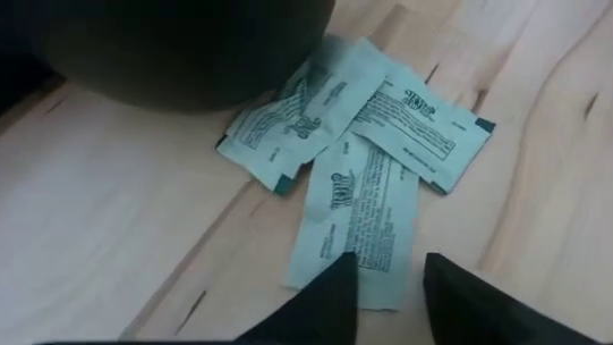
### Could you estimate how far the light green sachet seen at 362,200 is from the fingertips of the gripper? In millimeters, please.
24 mm.

